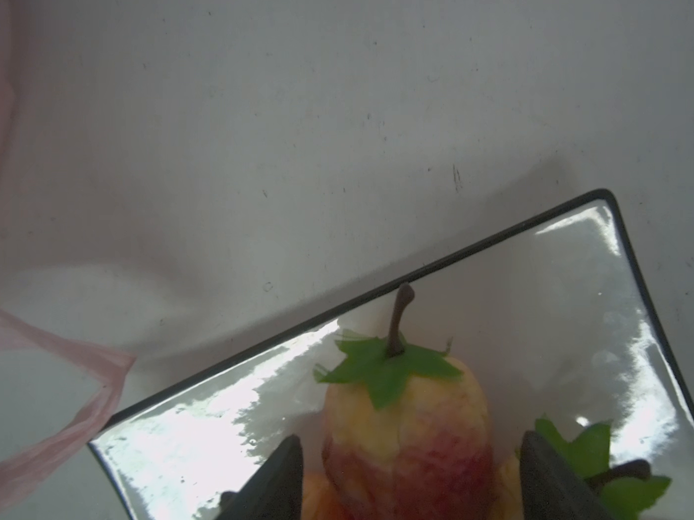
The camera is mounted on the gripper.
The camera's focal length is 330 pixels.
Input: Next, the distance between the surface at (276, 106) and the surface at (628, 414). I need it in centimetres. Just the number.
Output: 19
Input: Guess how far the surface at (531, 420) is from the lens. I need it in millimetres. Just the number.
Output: 119
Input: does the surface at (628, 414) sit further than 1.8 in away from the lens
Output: Yes.
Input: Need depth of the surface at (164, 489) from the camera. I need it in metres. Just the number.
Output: 0.15
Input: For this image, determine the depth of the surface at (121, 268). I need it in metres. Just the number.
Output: 0.17
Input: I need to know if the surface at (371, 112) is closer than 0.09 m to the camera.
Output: No.
